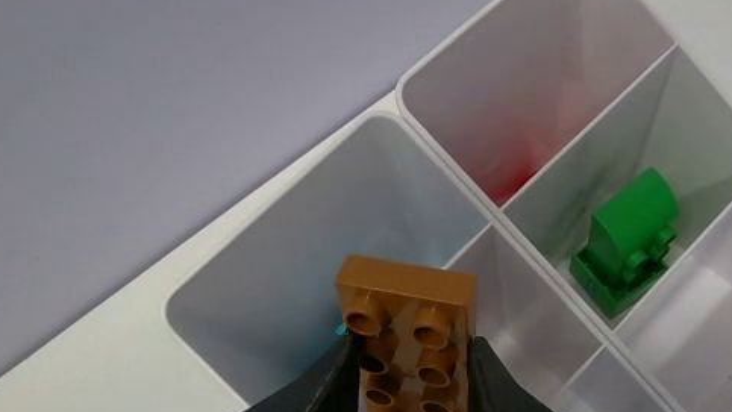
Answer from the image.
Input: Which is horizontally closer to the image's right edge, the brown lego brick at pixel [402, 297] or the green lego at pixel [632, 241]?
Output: The green lego.
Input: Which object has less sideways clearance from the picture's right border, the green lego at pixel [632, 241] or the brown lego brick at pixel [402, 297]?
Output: The green lego.
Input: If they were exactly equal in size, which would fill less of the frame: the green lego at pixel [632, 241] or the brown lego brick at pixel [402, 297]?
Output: The green lego.
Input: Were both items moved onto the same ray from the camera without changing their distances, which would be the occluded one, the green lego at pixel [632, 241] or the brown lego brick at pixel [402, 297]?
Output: The green lego.
